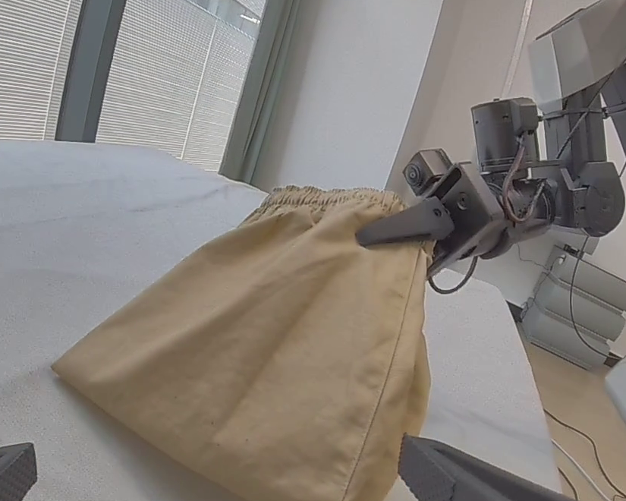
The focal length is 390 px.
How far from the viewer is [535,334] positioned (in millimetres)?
2287

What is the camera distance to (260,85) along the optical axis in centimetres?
198.2

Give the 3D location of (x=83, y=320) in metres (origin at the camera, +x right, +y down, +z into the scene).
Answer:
(-0.219, 0.070, 0.333)

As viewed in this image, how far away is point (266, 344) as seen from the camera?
23.7 centimetres

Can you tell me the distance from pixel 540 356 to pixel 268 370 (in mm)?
2438

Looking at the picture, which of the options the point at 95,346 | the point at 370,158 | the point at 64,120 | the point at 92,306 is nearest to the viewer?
the point at 95,346

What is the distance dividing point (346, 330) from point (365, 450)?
71 mm

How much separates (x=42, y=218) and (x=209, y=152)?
1.638 m

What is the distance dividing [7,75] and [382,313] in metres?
1.409

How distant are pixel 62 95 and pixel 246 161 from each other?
107.1 centimetres

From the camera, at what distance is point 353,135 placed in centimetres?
206.2

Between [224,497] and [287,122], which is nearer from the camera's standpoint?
[224,497]

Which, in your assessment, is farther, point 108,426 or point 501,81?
point 501,81

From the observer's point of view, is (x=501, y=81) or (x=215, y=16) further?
(x=501, y=81)

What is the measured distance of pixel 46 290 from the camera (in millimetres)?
350

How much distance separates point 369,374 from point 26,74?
1462 mm

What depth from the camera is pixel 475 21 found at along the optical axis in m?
2.366

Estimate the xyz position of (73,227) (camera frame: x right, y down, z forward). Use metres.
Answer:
(-0.361, -0.037, 0.521)

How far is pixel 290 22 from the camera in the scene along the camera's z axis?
1937 millimetres

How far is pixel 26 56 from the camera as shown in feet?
3.316

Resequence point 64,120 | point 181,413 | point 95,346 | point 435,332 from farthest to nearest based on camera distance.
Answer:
point 64,120 > point 435,332 > point 95,346 > point 181,413

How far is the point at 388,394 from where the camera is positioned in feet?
0.678

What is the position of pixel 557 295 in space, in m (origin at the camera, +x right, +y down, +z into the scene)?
(1.441, 0.254, 2.199)
